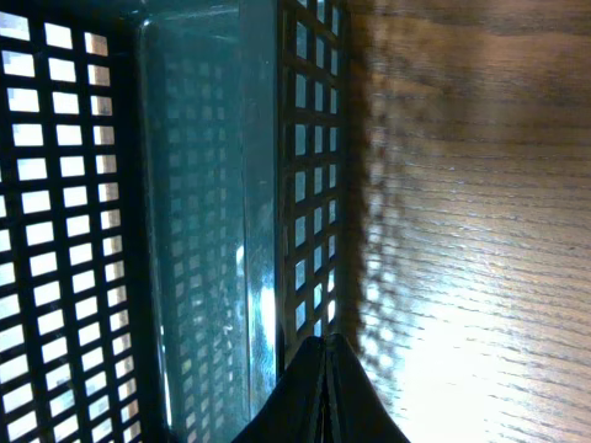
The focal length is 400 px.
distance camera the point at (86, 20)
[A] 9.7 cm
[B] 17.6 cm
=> [B]
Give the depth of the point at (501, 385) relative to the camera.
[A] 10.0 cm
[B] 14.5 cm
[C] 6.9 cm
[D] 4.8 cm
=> [B]
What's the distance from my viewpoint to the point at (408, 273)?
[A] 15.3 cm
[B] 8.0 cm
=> [A]
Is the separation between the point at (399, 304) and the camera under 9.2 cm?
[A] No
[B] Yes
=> [A]
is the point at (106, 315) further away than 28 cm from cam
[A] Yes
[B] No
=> [B]
